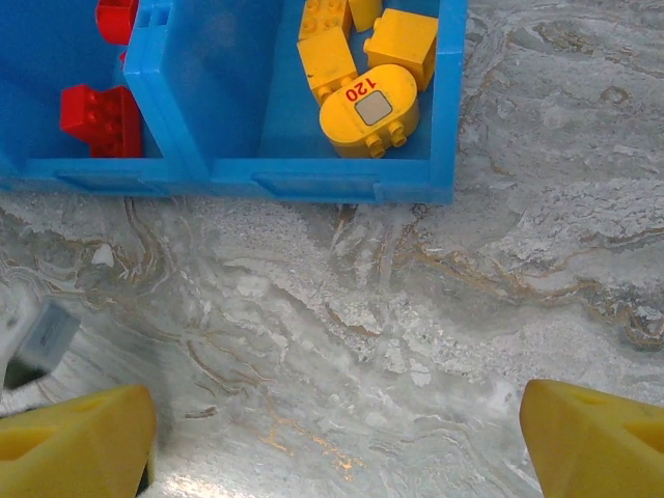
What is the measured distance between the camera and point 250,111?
28.0 centimetres

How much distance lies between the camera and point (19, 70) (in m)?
0.28

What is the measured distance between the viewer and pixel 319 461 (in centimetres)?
24.7

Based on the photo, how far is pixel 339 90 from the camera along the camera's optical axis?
25.4cm

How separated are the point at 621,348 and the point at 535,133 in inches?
5.32

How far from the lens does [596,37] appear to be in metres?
0.26

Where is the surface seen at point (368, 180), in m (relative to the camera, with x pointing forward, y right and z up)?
(0.218, 0.019, 0.037)

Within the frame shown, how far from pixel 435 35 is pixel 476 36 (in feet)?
0.16

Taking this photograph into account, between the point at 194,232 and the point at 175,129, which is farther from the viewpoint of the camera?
the point at 194,232

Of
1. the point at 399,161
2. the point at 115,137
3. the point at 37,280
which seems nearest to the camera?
the point at 399,161

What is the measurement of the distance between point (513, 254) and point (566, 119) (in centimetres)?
9.2

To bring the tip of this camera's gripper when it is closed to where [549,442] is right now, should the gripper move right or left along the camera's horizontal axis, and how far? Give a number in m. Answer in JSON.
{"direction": "right", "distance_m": 0.043}

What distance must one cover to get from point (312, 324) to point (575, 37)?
252mm

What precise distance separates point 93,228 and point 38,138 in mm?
76

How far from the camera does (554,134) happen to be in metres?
0.25

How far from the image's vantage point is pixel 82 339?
1.014 ft

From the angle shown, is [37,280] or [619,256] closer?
[619,256]

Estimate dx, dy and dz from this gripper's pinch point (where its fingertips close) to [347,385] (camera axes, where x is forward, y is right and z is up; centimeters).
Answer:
(15.9, 0.7, -4.9)

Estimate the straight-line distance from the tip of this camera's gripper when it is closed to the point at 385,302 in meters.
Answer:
0.17

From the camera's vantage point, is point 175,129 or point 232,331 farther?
point 232,331

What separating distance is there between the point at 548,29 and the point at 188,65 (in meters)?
0.23

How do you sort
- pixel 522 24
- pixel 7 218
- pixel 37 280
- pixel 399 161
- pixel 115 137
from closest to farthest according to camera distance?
pixel 399 161, pixel 522 24, pixel 115 137, pixel 37 280, pixel 7 218

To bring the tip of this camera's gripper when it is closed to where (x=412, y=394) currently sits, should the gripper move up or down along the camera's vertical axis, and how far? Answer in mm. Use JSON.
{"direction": "down", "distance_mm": 51}

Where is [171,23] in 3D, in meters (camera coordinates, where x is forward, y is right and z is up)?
(0.200, -0.080, 0.113)

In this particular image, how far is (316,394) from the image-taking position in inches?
10.06

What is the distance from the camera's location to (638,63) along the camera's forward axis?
0.25 m

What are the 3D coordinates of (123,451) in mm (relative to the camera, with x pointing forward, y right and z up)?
(82, -43, -41)
